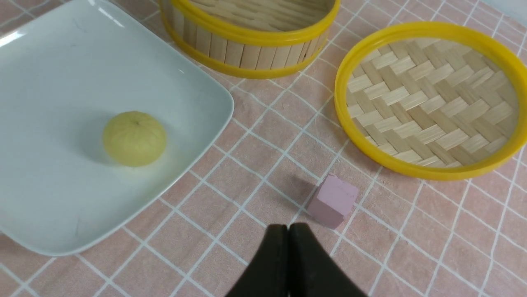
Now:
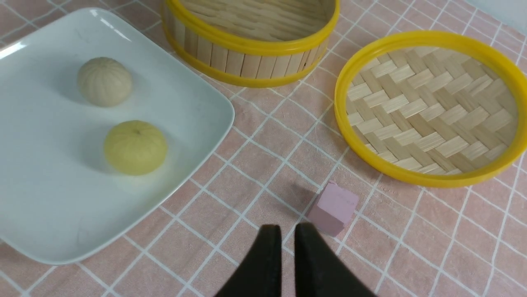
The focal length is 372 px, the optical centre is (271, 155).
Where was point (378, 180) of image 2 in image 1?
[378, 172]
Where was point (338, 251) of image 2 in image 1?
[338, 244]
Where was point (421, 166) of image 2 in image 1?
[421, 158]
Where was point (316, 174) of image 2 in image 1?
[316, 166]
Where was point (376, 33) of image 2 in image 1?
[376, 24]
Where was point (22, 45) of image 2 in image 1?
[19, 34]
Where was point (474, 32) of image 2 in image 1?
[475, 23]
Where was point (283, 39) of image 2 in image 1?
[283, 29]
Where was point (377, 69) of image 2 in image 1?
[378, 61]
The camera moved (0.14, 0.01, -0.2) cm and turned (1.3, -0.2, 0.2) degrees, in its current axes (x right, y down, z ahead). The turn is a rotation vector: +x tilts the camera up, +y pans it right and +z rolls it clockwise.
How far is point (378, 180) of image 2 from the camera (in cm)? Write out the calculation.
In image 1: (378, 172)
Lens distortion: small
Without the rotation = (378, 172) rotated by (-1.3, 0.2, -0.2) degrees = (380, 180)
Disparity in x = 380 - 378 = 2 px, too small to triangulate
Depth by eye ≈ 42.9 cm
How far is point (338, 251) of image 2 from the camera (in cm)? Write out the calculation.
In image 1: (338, 244)
Lens distortion: small
Without the rotation = (338, 244) rotated by (-1.3, 0.2, -0.2) degrees = (340, 253)
Disparity in x = 340 - 338 = 2 px, too small to triangulate
Depth by eye ≈ 37.2 cm
